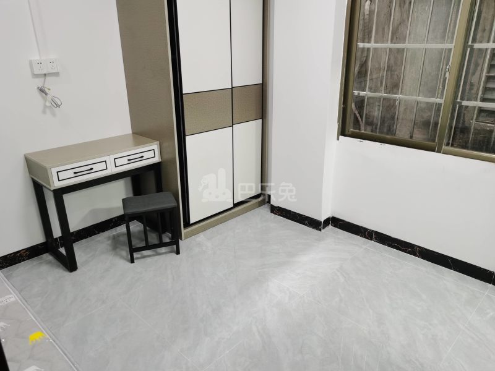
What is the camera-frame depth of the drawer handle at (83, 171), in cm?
251.4
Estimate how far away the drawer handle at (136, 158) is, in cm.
276.8
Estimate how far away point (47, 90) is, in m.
2.557
